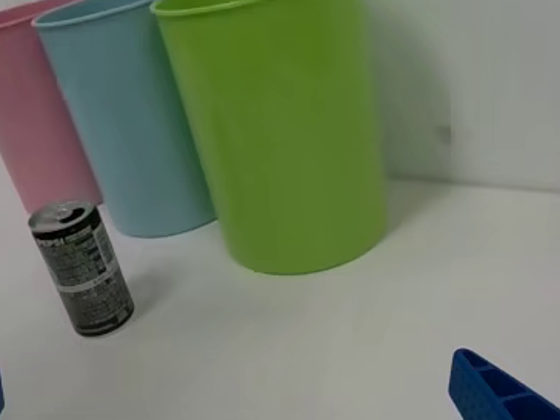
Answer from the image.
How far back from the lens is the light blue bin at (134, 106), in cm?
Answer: 53.8cm
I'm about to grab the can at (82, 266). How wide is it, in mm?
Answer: 50mm
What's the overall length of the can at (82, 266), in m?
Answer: 0.109m
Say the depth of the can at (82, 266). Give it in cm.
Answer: 45.3cm
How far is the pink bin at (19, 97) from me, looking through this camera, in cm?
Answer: 63.3cm
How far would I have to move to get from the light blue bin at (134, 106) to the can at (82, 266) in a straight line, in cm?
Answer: 16.0cm
